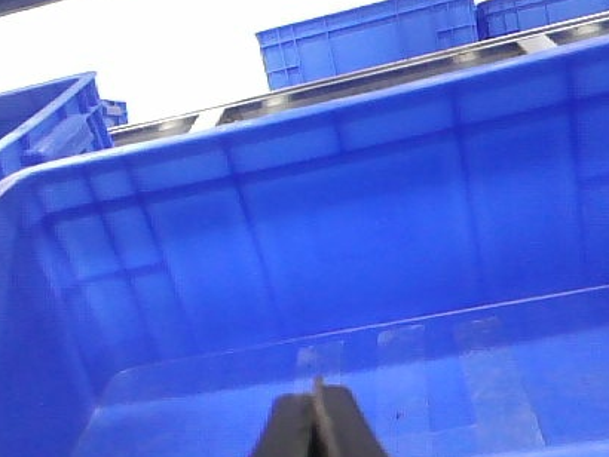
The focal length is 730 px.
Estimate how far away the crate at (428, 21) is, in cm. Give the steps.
Real size ≈ 37.4 cm
Opposite edges: (265, 62), (474, 10)
Size in pixels = √((474 − 265)² + (62 − 10)²) = 215 px
Depth = focal length × real size ÷ size in pixels = 730 × 37.4 ÷ 215 = 127.0 cm
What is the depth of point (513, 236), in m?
0.45
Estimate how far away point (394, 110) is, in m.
0.42
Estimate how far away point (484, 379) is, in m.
0.41
